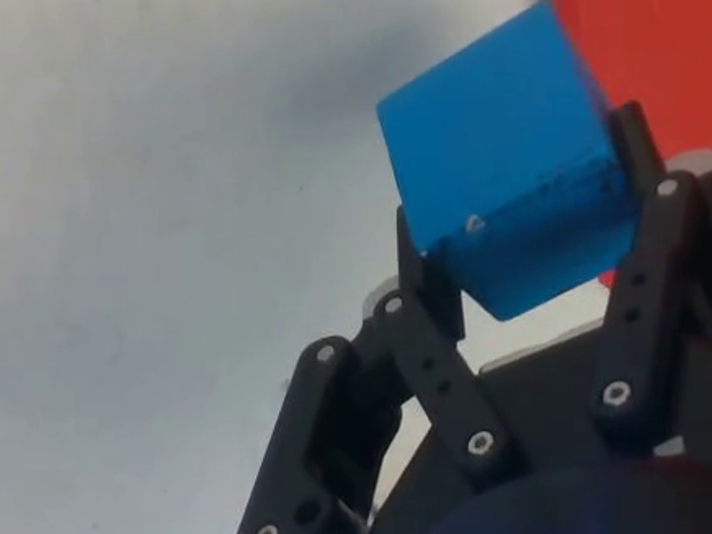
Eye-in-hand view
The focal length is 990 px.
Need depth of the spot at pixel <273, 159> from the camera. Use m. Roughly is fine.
That's 0.37 metres.
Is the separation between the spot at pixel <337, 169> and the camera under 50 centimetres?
yep
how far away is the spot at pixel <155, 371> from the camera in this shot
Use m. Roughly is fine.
The spot at pixel <155, 371> sits about 0.45 metres away.
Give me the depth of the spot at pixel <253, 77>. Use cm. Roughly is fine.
35 centimetres.
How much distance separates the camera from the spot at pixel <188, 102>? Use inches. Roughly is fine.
It's 14 inches away.
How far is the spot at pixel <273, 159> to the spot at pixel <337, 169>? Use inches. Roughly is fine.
It comes to 1 inch.
